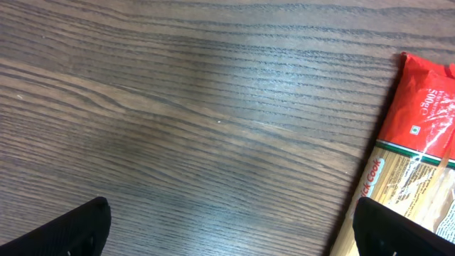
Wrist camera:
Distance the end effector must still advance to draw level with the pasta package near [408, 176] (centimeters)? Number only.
6.3
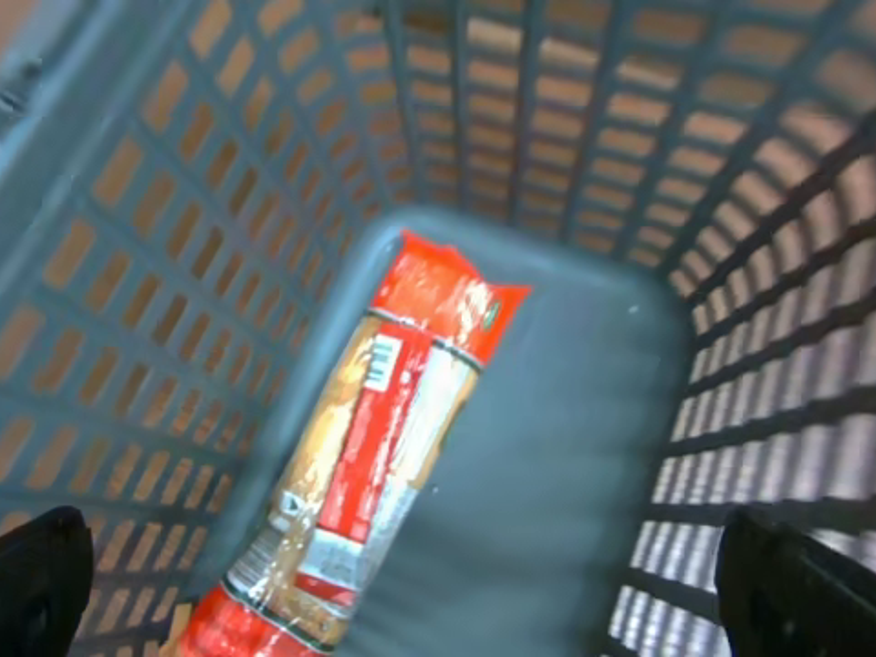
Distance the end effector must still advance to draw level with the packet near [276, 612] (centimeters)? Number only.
15.5
